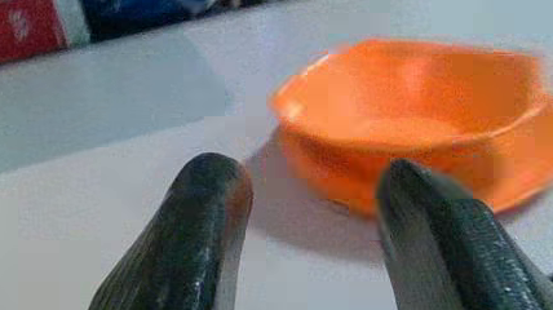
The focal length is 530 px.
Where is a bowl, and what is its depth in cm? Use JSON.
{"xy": [397, 97], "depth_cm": 42.9}
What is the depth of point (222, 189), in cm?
8.4
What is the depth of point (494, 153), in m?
0.313
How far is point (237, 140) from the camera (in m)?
0.449
